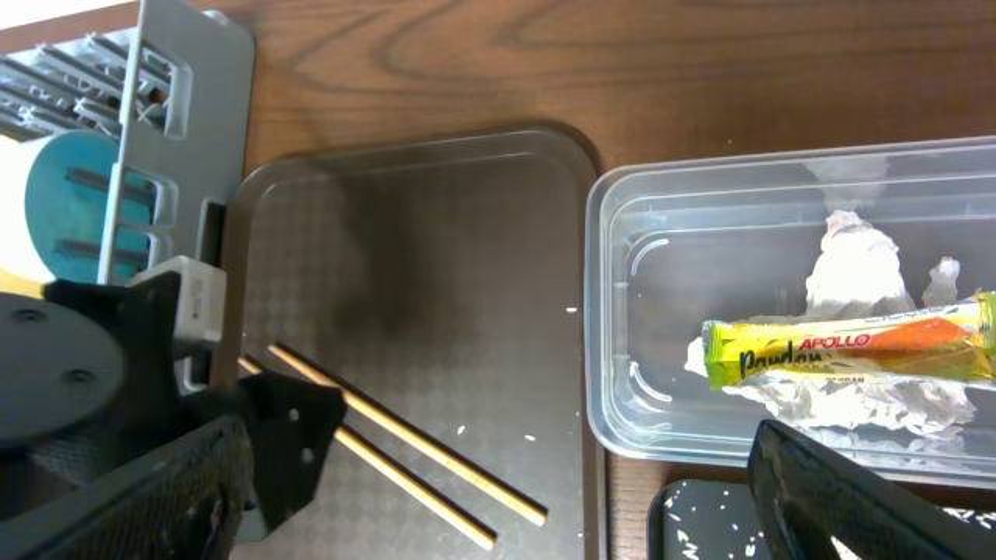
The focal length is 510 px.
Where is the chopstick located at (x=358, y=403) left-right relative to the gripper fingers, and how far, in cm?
left 10
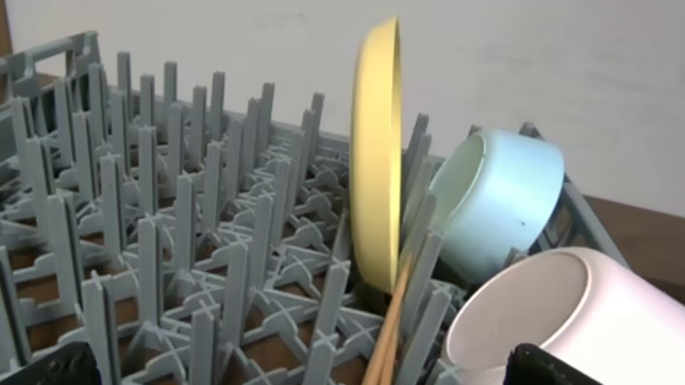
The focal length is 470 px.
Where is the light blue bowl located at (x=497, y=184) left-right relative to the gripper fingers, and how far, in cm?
right 13
